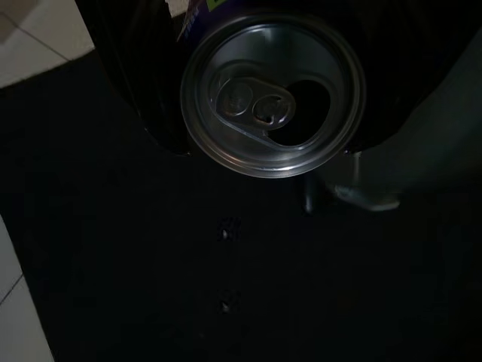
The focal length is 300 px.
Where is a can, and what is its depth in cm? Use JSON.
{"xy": [273, 90], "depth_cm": 7.4}
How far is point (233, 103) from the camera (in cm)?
8.0
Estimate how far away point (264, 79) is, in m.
0.076
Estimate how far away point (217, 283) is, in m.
0.569
